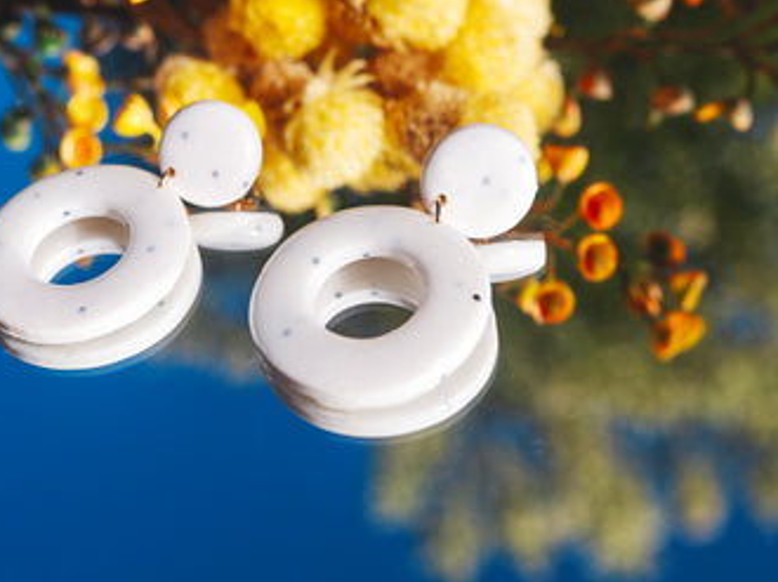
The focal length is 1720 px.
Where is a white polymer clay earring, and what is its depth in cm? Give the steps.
Location: (406, 281)
Endpoints: (295, 408), (526, 151)
Size in the image = √((526 - 295)² + (408 - 151)²) = 346 px
Real size ≈ 5.4 cm
Depth = focal length × real size / size in the image = 1720 × 5.4 / 346 = 26.8 cm
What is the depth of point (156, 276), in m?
0.28
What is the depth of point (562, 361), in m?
0.28
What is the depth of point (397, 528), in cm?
26.0
